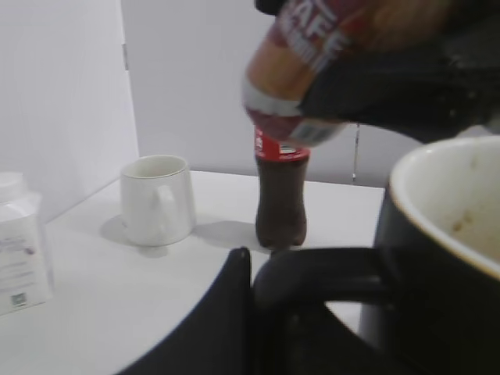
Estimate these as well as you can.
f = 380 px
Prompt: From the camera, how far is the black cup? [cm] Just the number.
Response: 7.0

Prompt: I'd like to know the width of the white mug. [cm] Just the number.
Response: 8.5

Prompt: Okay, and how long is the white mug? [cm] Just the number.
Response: 12.0

